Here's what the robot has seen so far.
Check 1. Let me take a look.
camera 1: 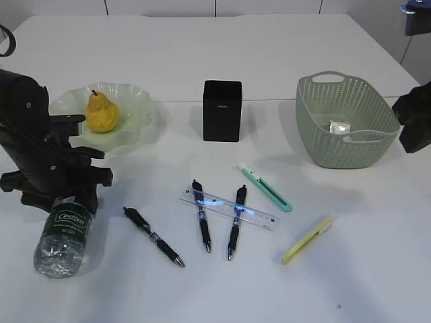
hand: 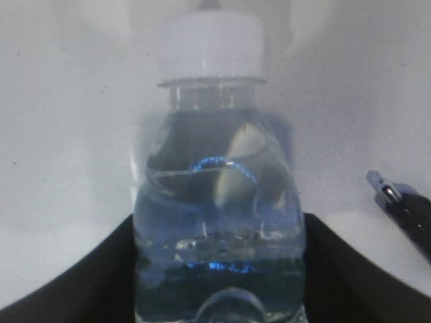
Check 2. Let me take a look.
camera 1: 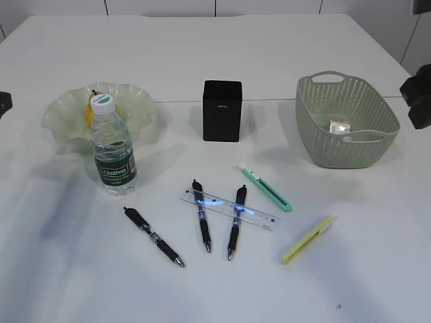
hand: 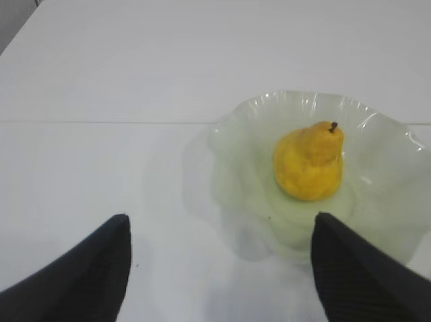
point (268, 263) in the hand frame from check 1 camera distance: 91 mm
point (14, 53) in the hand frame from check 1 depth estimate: 127 mm
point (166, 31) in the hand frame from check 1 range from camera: 127 mm
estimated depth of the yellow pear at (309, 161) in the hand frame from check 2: 305 mm
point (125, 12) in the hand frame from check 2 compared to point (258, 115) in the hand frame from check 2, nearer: Point (258, 115) in the hand frame from check 2
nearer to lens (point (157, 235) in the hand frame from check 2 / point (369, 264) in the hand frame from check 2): Point (369, 264) in the hand frame from check 2
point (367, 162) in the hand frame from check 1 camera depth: 140 mm
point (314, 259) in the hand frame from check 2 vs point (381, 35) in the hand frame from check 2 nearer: Point (314, 259) in the hand frame from check 2
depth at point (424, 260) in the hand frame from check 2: 296 mm
